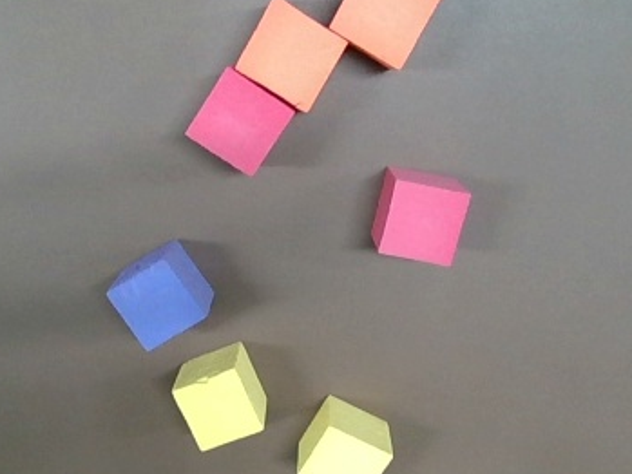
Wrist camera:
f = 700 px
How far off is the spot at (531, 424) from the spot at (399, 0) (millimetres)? 399 millimetres
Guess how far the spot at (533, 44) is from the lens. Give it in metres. 0.565 metres
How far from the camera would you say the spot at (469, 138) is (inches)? 23.0 inches
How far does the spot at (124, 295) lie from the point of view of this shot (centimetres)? 55.5 centimetres
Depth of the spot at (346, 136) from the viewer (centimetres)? 58.5 centimetres
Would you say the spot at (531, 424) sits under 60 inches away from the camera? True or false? true
